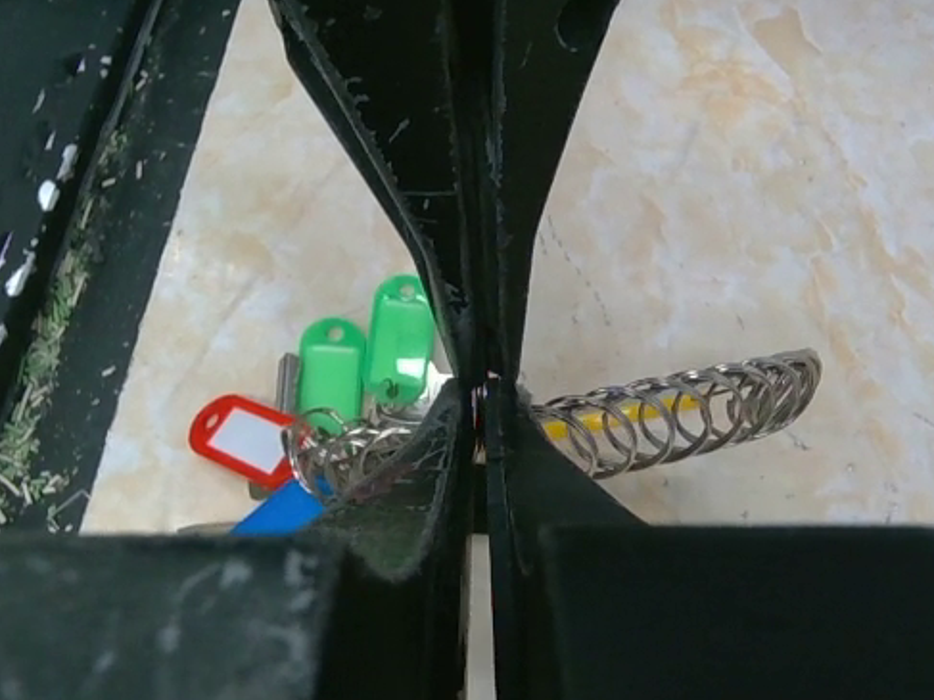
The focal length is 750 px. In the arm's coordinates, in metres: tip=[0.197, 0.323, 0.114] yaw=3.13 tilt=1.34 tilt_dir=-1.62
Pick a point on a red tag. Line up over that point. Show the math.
Red tag: at (234, 430)
Spot straight below the gripper: (487, 399)
Error right in the image ≈ -0.067 m
Error up in the image ≈ 0.019 m (measured parallel to the ground, though from here the point appears below the landing spot)
Image right, in the arm's axes = (cos(yaw), sin(yaw)) = (cos(3.13), sin(3.13)) = (-1.000, 0.012)
Image up, in the arm's axes = (-sin(yaw), cos(yaw)) = (-0.012, -1.000)
Move = error right × image right + error up × image up = -0.067 × (-1.000, 0.012) + 0.019 × (-0.012, -1.000) = (0.067, -0.020) m
Goal = tip + move = (0.197, 0.323) + (0.067, -0.020) = (0.264, 0.303) m
Length of the move = √(0.067² + (-0.020)²) = 0.070 m
Lined up to begin with (within 0.02 m)? 0.070 ≥ 0.02, so no
